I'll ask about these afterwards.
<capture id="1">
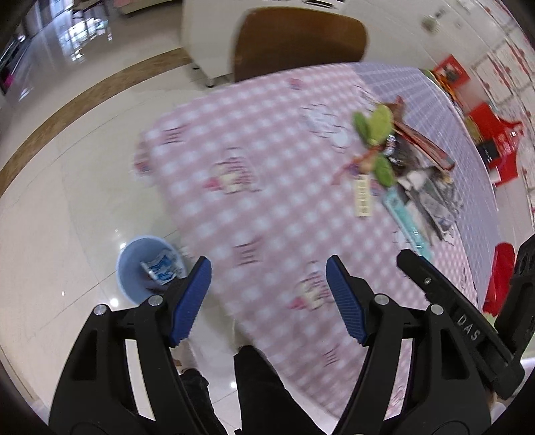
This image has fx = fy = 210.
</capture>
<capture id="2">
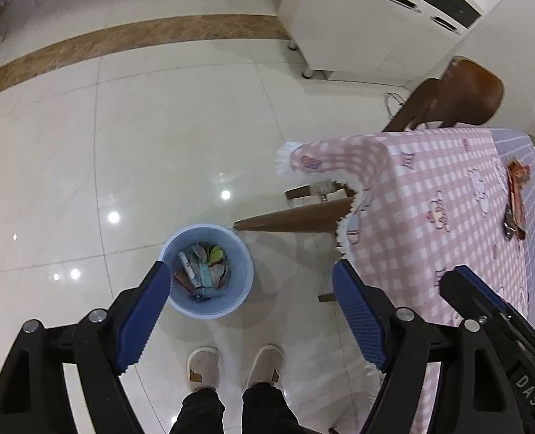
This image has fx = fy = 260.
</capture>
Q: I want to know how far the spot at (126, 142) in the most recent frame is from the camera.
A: approx. 87.6 centimeters
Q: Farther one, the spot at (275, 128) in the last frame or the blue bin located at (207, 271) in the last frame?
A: the spot at (275, 128) in the last frame
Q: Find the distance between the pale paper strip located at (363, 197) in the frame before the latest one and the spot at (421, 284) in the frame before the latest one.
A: approx. 14.9 centimeters
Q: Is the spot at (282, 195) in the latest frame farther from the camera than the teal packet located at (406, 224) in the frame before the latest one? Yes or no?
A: yes
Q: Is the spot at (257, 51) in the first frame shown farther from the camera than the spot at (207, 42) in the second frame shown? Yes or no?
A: no
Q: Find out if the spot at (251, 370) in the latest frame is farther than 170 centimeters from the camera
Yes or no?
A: no
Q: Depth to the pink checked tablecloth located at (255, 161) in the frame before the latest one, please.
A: approx. 21.8 centimeters
